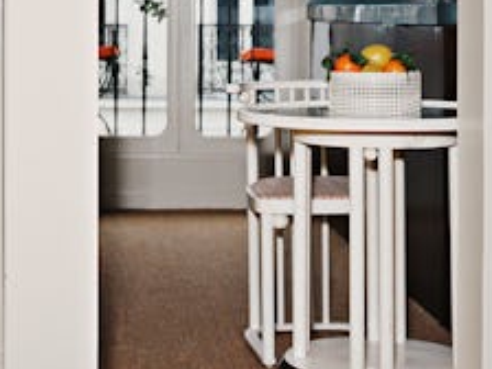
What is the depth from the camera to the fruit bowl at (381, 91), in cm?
365.4
